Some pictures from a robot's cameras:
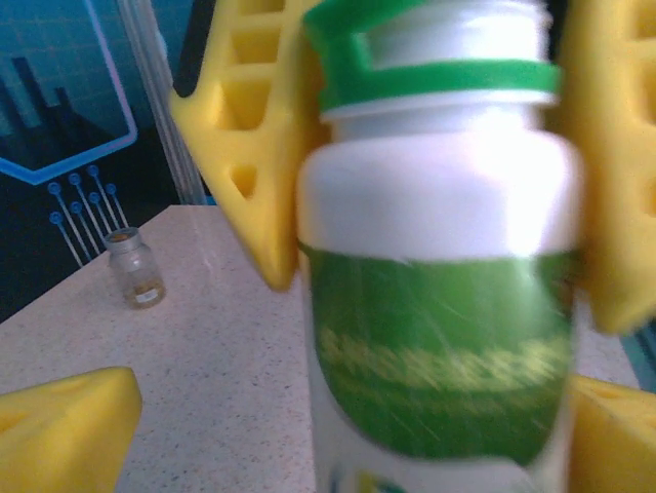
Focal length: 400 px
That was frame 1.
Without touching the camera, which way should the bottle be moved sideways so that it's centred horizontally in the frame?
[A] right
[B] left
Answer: B
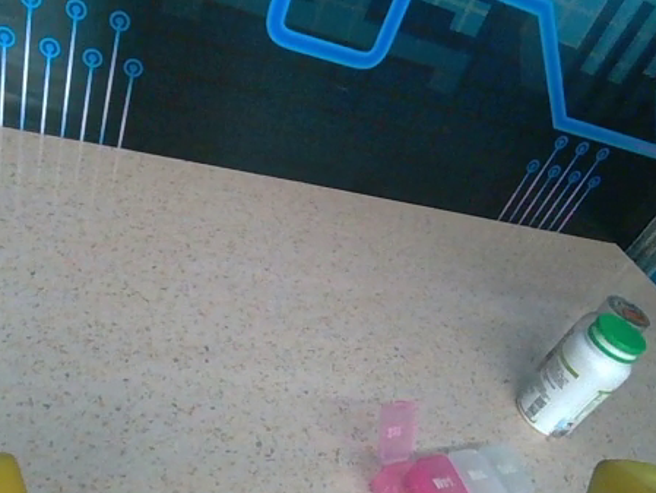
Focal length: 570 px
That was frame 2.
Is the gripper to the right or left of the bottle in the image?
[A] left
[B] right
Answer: A
